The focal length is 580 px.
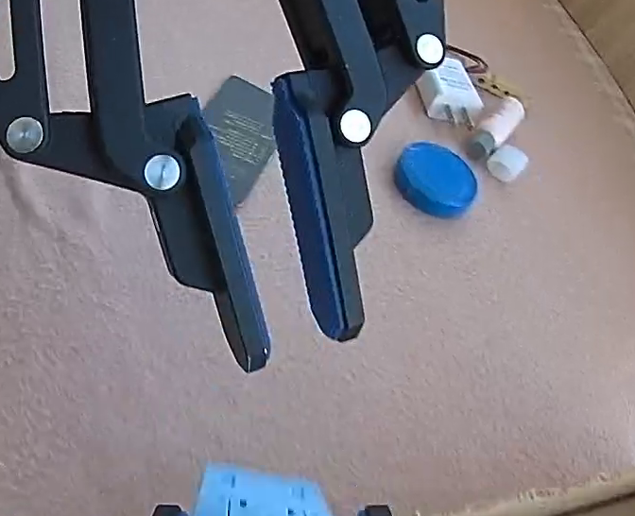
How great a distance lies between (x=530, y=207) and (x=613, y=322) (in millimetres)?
90

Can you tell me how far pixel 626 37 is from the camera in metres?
0.53

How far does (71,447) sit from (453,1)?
50.4 centimetres

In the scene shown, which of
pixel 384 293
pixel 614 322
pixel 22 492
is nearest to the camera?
pixel 22 492

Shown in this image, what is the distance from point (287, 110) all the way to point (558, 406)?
0.762ft

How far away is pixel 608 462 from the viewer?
0.27 m

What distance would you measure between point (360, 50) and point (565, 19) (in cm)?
59.9

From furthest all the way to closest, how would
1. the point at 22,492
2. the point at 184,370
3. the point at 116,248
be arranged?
1. the point at 116,248
2. the point at 184,370
3. the point at 22,492

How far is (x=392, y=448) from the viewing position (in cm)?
24.1

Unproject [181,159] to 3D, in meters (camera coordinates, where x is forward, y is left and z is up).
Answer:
(0.112, 0.026, 0.020)

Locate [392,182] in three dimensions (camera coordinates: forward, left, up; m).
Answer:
(0.336, -0.044, 0.044)

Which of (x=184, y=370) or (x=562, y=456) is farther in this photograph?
(x=562, y=456)

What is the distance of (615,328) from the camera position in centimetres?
32.6

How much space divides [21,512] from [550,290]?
0.30 meters

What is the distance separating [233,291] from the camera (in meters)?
0.12

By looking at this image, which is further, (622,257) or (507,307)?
(622,257)

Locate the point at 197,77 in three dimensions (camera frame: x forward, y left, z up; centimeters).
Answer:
(34.9, 7.2, 11.5)

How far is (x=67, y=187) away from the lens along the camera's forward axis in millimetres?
275

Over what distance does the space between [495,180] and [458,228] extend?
6.1cm

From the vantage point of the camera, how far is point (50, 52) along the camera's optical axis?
33.5cm

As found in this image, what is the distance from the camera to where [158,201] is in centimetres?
11.3

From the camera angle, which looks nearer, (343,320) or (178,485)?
(343,320)

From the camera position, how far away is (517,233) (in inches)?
13.52
